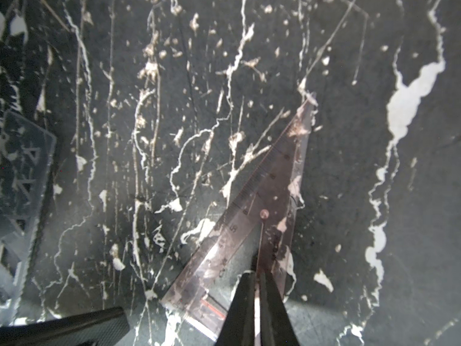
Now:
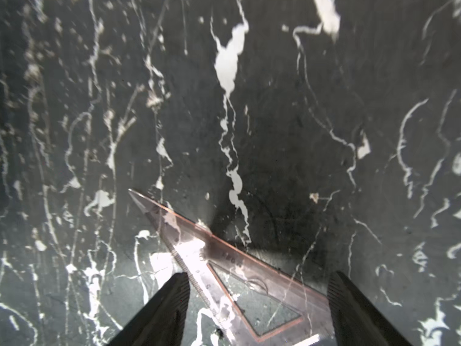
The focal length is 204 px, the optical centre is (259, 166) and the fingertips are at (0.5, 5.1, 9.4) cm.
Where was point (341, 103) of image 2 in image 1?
out of view
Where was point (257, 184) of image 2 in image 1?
[405, 246]
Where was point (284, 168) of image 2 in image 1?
[443, 235]
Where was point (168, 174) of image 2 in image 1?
[296, 216]
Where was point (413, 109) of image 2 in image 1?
out of view
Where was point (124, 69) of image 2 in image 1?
[268, 89]
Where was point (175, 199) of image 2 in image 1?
[297, 244]
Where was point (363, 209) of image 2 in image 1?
out of view
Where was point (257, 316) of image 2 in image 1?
out of view
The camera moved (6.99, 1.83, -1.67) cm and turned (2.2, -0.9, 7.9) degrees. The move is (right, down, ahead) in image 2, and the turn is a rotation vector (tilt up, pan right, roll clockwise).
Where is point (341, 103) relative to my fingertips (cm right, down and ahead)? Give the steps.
In image 1: out of view, so can't triangulate
Depth by eye ≈ 9.2 cm
Right of the camera ≈ 3.7 cm
Down from the camera ≈ -2.6 cm
Offset = (right, down, depth) - fingertips = (3.7, -2.6, 9.2) - (0.5, 5.1, 9.4) = (3.2, -7.7, -0.2) cm
Is that point where the fingertips would close? no
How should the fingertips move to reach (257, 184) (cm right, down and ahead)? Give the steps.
In image 1: (405, 246)
Lens distortion: small
Without the rotation = (405, 246) rotated by (-2.2, 0.9, -7.9) degrees = (422, 234)
Shift in x = 422 - 257 = 165 px
Pixels from centre = 422 - 259 = 163 px
Depth = (focal length * move right - pixels from centre * move ahead) / shift = (204 * 6.99 - 163 * (-1.67)) / 165 = (1425.96 - (-272.21)) / 165 = 1698.17 / 165 = 10.3 cm
Right of the camera = (x - centre x) * depth / focal length = (257 - 259) * 10.3 / 204 = -0.1 cm
Down from the camera = (y - centre y) * depth / focal length = (184 - 166) * 10.3 / 204 = 0.9 cm
Offset = (right, down, depth) - fingertips = (-0.1, 0.9, 10.3) - (0.5, 5.1, 9.4) = (-0.6, -4.2, 0.9) cm
Is that point where the fingertips would close? no
